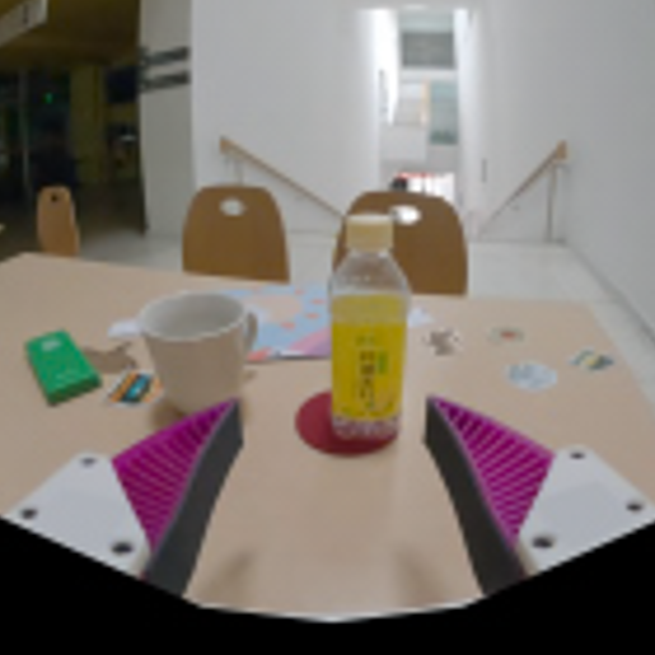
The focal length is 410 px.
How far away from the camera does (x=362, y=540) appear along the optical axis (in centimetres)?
24.3

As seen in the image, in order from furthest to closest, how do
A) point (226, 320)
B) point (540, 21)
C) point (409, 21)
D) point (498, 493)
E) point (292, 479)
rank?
point (409, 21), point (540, 21), point (226, 320), point (292, 479), point (498, 493)

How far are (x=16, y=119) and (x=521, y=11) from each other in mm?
7941

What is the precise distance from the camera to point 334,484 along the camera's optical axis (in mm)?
291

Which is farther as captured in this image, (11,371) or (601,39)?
(601,39)

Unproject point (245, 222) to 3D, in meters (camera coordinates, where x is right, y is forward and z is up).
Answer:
(-0.241, 1.154, 0.302)

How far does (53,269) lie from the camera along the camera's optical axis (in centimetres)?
71.5

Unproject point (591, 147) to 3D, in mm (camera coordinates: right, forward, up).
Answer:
(1892, 2245, 1181)

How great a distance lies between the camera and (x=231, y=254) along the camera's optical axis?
1190 mm

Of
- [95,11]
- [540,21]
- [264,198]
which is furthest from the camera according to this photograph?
[95,11]

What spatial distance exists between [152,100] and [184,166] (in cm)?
70.9

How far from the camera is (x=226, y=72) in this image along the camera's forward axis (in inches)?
124.34

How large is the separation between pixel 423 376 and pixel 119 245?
3932mm

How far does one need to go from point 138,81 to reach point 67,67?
4688mm

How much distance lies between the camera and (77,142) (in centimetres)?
609.4

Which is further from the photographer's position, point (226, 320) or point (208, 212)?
point (208, 212)

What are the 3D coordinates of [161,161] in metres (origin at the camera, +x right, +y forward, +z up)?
(-1.525, 3.274, 1.447)

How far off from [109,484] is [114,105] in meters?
7.65

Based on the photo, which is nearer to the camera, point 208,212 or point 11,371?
point 11,371

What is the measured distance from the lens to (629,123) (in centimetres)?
166.0

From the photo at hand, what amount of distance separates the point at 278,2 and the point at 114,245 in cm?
319.0

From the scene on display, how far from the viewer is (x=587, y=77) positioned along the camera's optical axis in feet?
6.77

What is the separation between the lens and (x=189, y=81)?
2.82 metres
